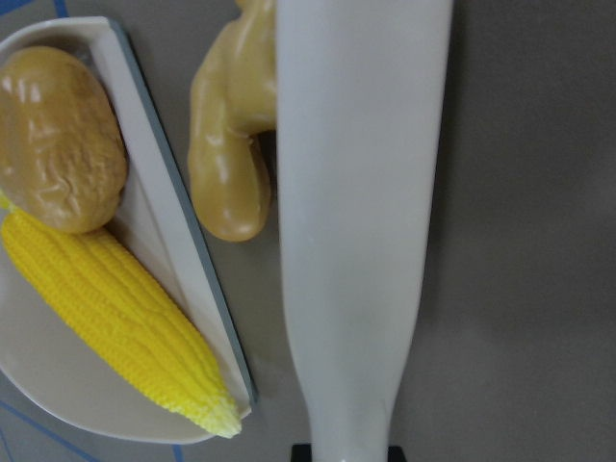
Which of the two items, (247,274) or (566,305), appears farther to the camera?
(247,274)

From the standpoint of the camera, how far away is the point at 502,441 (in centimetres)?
18.1

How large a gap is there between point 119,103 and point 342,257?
16.7 cm

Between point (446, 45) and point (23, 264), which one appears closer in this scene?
point (446, 45)

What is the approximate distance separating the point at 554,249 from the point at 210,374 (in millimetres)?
188

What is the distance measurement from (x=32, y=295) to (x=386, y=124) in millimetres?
305

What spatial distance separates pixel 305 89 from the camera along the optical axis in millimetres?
115

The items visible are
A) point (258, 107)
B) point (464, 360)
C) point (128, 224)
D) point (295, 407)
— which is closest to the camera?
point (258, 107)

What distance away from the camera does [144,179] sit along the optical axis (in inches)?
9.48

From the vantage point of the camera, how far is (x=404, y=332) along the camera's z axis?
0.428ft

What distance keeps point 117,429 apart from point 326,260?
0.24 meters

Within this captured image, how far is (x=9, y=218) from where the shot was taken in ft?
0.88

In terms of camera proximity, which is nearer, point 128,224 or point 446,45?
point 446,45

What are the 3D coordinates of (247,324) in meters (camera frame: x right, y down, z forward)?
(-0.034, 0.052, 0.245)

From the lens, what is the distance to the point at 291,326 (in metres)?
0.14

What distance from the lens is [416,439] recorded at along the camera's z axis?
8.09 inches

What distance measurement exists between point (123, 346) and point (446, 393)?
0.17m

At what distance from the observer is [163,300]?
0.26 metres

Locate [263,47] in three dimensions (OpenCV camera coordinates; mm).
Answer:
(-14, -57, 139)

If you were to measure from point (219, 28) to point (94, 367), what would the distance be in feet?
0.80

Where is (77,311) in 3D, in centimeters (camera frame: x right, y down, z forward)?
(-13.3, 4.7, 25.6)

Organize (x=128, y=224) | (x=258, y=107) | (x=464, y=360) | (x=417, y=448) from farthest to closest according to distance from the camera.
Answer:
(x=128, y=224) > (x=417, y=448) > (x=464, y=360) > (x=258, y=107)

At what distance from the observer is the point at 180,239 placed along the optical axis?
0.24m
